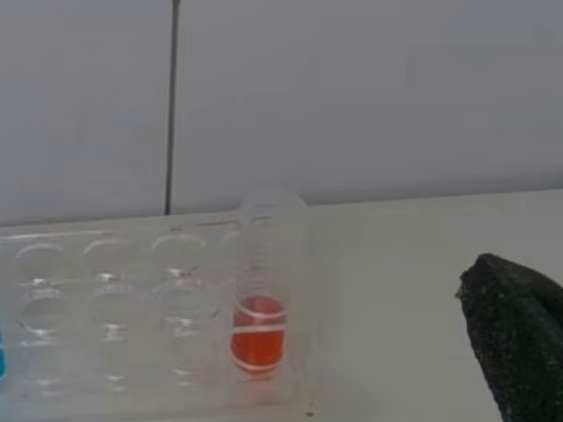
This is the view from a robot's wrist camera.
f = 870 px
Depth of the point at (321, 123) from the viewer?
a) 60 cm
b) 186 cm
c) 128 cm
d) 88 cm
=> a)
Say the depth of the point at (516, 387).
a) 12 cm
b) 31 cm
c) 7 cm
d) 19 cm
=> a)
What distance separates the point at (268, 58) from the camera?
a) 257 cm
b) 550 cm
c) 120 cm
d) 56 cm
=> d)
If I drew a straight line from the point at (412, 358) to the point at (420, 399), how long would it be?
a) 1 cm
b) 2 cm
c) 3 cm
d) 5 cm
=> c)
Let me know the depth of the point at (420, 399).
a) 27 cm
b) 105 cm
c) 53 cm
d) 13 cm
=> c)
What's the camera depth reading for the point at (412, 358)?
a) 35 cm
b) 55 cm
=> b)
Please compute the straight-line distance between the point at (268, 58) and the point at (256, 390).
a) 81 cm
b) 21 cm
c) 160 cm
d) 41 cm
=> b)
